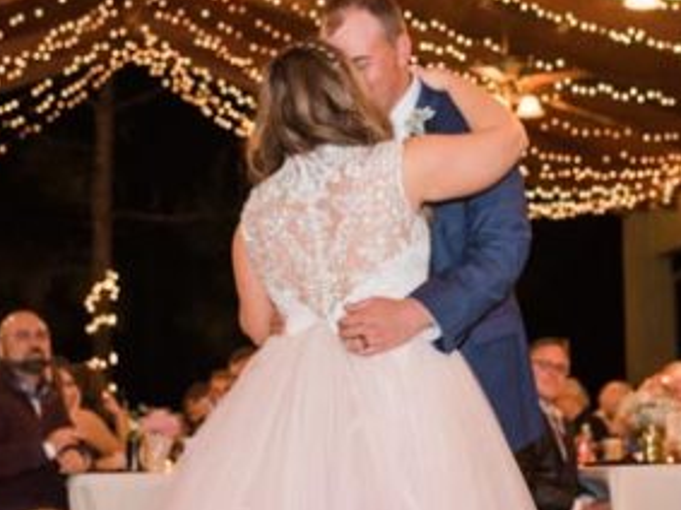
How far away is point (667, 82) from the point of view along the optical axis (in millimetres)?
13567

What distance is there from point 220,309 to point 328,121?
1674cm

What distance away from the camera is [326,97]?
3034 mm

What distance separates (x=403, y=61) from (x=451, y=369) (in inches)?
22.1

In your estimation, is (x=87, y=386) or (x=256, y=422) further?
(x=87, y=386)

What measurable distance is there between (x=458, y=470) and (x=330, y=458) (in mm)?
197

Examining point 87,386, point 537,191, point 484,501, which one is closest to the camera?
point 484,501

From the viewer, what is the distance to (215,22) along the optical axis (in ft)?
50.5

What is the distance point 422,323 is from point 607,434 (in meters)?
7.19

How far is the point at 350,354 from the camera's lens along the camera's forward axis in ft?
9.92

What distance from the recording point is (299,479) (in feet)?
9.64

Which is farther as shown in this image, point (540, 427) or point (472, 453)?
point (540, 427)

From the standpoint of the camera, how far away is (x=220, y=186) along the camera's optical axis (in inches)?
781

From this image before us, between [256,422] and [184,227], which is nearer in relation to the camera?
[256,422]

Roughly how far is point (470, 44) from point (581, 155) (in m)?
3.25

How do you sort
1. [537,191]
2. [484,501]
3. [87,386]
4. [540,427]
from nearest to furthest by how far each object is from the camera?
[484,501], [540,427], [87,386], [537,191]

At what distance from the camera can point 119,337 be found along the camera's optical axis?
1974 centimetres

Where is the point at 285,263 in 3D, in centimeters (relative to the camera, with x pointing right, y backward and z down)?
(-9, -309, 1)

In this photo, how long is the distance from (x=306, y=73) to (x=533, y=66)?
27.3ft

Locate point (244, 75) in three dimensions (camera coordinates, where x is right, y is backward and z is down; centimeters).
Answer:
(-84, -1665, -156)

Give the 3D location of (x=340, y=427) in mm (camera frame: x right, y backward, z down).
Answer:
(0, -2968, 267)

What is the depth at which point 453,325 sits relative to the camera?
3.03 metres

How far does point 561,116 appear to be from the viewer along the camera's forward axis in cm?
1504
